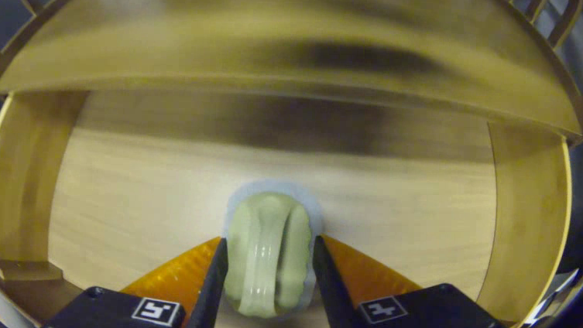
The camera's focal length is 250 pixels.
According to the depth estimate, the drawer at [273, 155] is twenty-two centimetres from the camera.
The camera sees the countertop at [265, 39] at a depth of twelve centimetres.
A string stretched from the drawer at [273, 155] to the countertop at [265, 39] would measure twelve centimetres.
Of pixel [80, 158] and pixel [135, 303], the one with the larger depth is pixel [80, 158].
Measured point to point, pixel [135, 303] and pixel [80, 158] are twenty-four centimetres apart.
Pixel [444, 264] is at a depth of nineteen centimetres.
